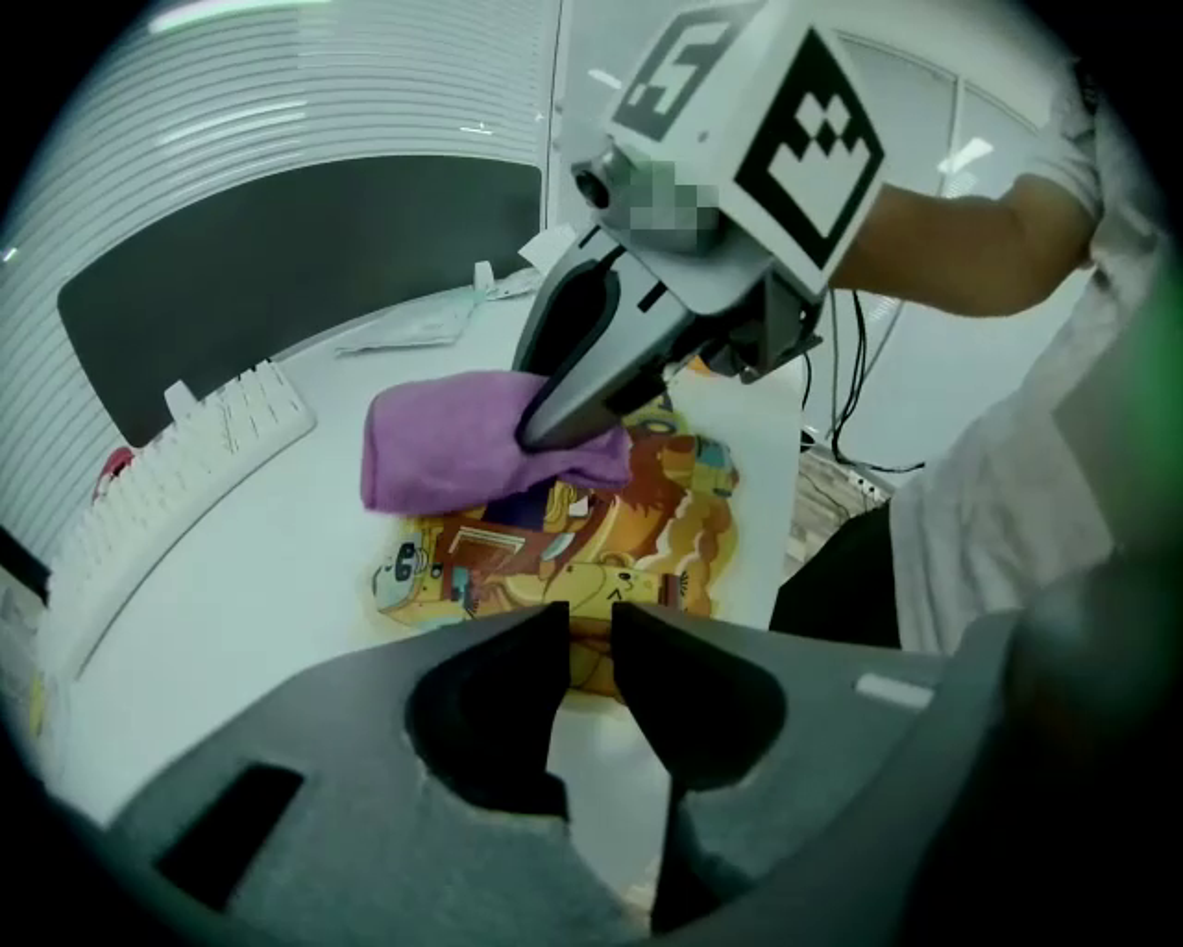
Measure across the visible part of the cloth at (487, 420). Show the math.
Actual span ≈ 6.7 cm
Opposite edges: (481, 372), (499, 498)
Span in the image = √((499 − 481)² + (498 − 372)²) = 127 px
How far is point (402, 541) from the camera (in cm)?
12.6
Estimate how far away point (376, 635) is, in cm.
9.4
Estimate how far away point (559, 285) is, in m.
0.129
